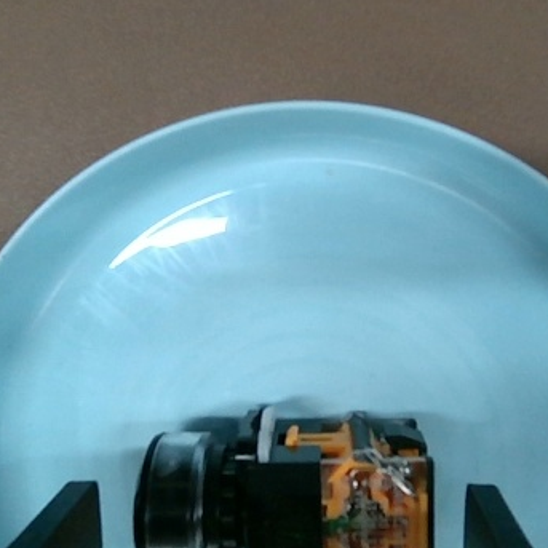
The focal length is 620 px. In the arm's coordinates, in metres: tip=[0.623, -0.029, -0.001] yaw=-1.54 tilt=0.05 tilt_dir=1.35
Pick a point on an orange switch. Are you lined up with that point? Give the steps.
Orange switch: at (325, 518)
Spot straight below the gripper: (282, 519)
Gap right in the image ≈ 0.013 m
Gap up in the image ≈ 0.013 m
Image right, in the arm's axes = (cos(yaw), sin(yaw)) = (cos(-1.54), sin(-1.54)) = (0.031, -1.000)
Image up, in the arm's axes = (-sin(yaw), cos(yaw)) = (1.000, 0.031)
Move = gap right × image right + gap up × image up = 0.013 × (0.031, -1.000) + 0.013 × (1.000, 0.031) = (0.013, -0.013) m
Goal = tip + move = (0.623, -0.029) + (0.013, -0.013) = (0.636, -0.042) m
Distance to move = √(0.013² + (-0.013)²) = 0.018 m
Lined up (within 0.02 m)? 0.018 < 0.02, so yes
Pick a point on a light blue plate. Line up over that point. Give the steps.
Light blue plate: at (317, 230)
Spot straight below the gripper: (282, 519)
Gap right in the image ≈ 0.011 m
Gap up in the image ≈ 0.077 m
Image right, in the arm's axes = (cos(yaw), sin(yaw)) = (cos(-1.54), sin(-1.54)) = (0.031, -1.000)
Image up, in the arm's axes = (-sin(yaw), cos(yaw)) = (1.000, 0.031)
Move = gap right × image right + gap up × image up = 0.011 × (0.031, -1.000) + 0.077 × (1.000, 0.031) = (0.077, -0.009) m
Goal = tip + move = (0.623, -0.029) + (0.077, -0.009) = (0.700, -0.038) m
Distance to move = √(0.077² + (-0.009)²) = 0.078 m
Lined up before the move (within 0.02 m)? 0.078 ≥ 0.02, so no
